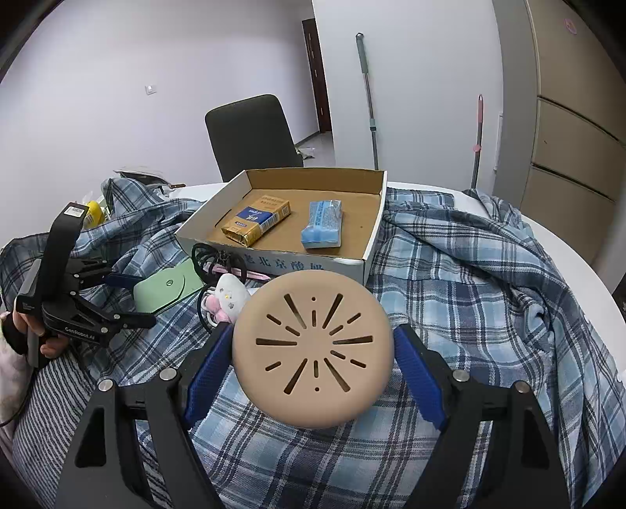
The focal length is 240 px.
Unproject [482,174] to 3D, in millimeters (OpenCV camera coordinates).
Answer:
(946, -478, 1016)

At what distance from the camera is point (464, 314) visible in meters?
0.180

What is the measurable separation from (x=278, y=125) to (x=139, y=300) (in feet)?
3.249

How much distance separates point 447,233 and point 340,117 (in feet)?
4.020

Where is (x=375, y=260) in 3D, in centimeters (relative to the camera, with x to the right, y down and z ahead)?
(6.8, -0.1, 24.9)

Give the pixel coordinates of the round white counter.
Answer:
(545, 234)

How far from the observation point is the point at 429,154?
3.609 ft

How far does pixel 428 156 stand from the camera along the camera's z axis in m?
1.111

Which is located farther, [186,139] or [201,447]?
[186,139]

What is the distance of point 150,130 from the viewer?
132.1 cm

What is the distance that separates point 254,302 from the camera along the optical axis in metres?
0.115

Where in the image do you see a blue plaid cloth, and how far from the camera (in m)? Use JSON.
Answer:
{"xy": [470, 282], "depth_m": 0.207}

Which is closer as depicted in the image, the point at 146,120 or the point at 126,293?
the point at 126,293

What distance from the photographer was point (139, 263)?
29.1cm

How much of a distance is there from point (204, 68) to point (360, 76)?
158.7 cm

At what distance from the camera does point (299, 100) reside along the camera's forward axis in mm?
3076

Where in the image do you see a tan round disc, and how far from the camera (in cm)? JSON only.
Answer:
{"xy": [313, 352], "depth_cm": 10.5}

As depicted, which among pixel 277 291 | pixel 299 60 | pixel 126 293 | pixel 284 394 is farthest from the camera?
pixel 299 60

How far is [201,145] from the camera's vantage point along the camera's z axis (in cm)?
183.7

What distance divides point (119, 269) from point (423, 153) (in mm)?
1365
